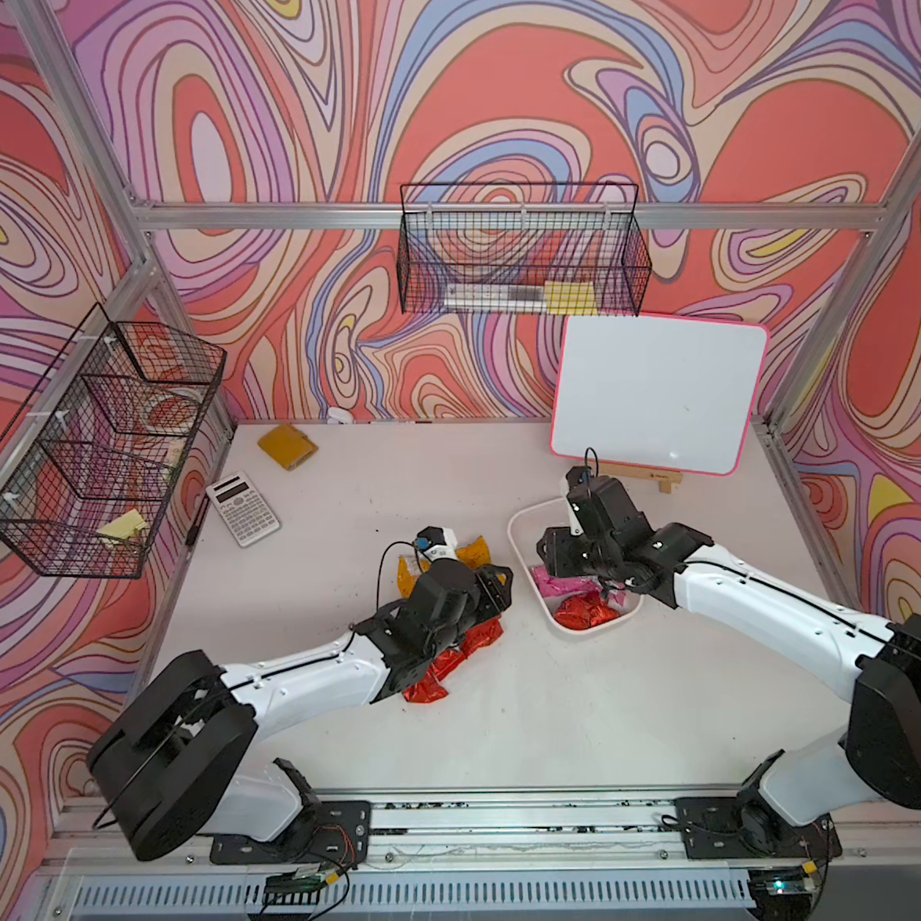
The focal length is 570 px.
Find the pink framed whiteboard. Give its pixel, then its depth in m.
(658, 393), 1.027 m
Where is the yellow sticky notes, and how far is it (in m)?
(565, 297), 0.836 m
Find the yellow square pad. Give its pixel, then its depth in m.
(290, 447), 1.180 m
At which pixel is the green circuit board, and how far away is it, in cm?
(299, 886), 71.5 cm
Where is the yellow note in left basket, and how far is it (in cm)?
(128, 525), 72.5 cm
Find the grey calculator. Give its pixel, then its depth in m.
(241, 506), 1.069 m
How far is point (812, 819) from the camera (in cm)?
60.0
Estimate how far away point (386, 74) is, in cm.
79.2
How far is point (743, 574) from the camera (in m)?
0.547
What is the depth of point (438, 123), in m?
0.836
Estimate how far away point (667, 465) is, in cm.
106.9
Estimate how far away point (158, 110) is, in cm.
81.1
